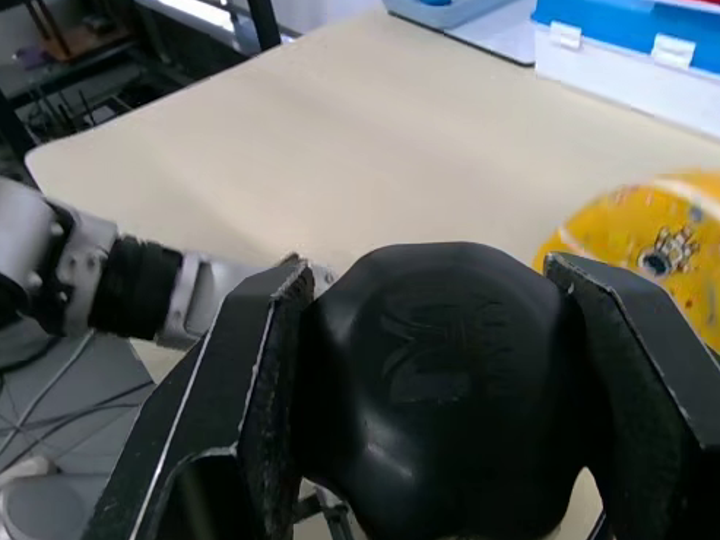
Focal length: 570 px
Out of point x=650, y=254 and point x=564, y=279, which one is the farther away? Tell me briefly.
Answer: Of point x=650, y=254 and point x=564, y=279, the one sitting further away is point x=650, y=254.
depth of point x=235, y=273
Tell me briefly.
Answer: Point x=235, y=273 is at a depth of 35.1 centimetres.
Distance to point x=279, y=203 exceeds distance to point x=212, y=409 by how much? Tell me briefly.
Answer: In this image, point x=279, y=203 is behind point x=212, y=409 by roughly 49.3 centimetres.
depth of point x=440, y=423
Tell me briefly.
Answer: From the lens, point x=440, y=423 is about 7.1 centimetres away.
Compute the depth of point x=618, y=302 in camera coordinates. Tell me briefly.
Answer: The distance from the camera to point x=618, y=302 is 7.3 centimetres.
